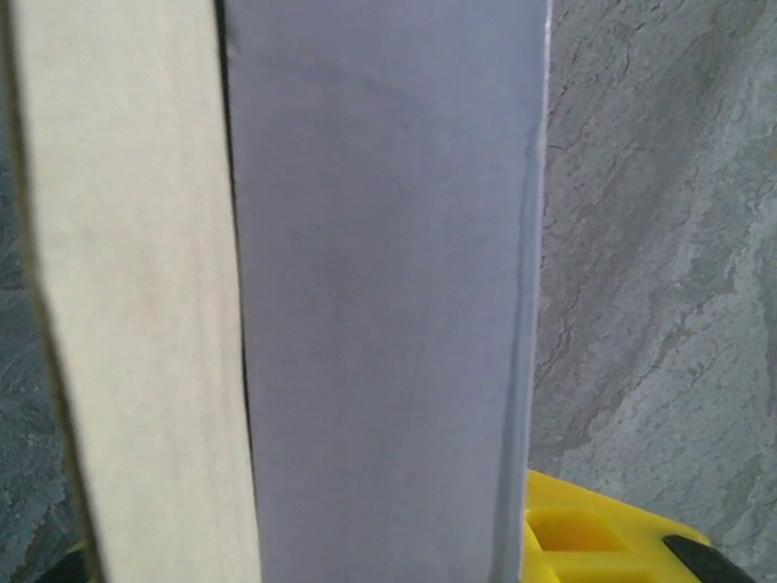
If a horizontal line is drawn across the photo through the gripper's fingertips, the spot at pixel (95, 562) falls below it.
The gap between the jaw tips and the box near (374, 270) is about 6 cm.
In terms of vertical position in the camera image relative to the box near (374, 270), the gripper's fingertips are further down.
